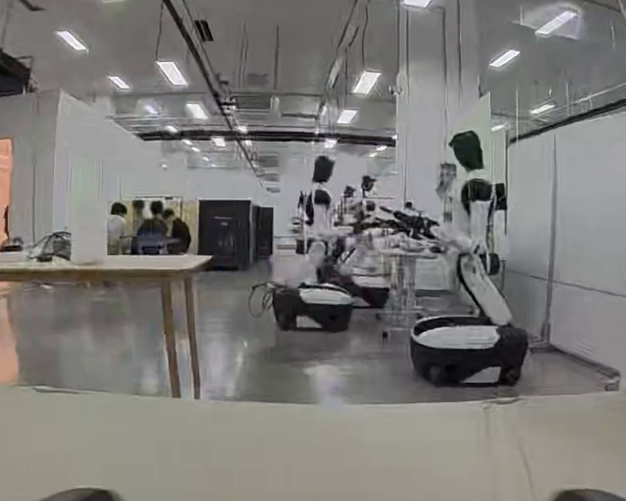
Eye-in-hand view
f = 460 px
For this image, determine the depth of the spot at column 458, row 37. Estimated at 5.90 meters.
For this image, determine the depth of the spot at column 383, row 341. Estimated at 3.70 meters.
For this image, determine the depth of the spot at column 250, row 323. Estimated at 4.39 meters.
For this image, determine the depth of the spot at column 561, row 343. Estimated at 3.12 meters.
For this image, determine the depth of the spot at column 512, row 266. Estimated at 3.93 meters.
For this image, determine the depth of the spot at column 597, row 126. Estimated at 2.78 meters.
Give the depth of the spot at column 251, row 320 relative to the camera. Estimated at 4.56 meters.
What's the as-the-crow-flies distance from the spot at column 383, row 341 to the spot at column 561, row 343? Just about 1.45 meters.
